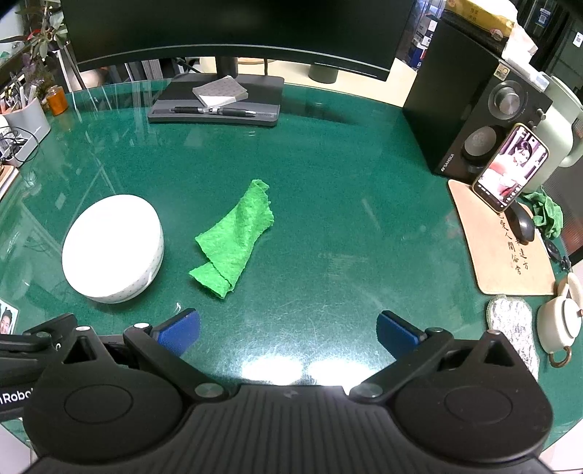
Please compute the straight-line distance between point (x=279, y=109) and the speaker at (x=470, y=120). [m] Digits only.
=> 0.272
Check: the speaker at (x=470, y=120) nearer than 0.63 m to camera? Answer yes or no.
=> Yes.
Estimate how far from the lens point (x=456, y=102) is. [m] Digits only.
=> 0.285
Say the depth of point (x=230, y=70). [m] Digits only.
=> 0.381
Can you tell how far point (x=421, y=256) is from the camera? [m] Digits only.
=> 0.289
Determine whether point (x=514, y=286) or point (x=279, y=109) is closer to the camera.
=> point (x=514, y=286)
